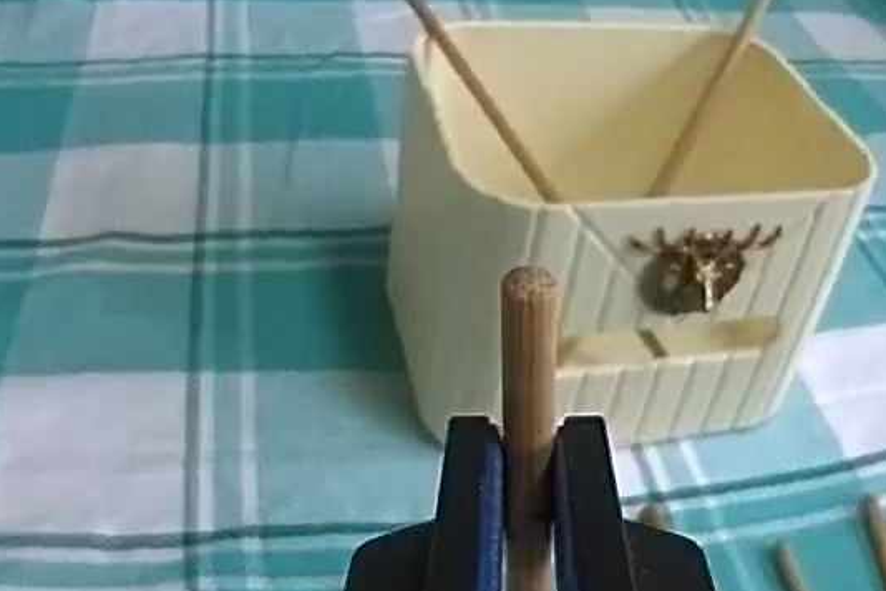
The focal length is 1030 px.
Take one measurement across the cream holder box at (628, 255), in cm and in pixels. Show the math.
Real size ≈ 17.4 cm
Edges: (617, 438), (642, 26)
Size in pixels = √((642 − 617)² + (438 − 26)²) = 413 px
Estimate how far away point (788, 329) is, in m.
0.384
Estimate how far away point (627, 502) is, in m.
0.378
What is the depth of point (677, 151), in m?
0.439
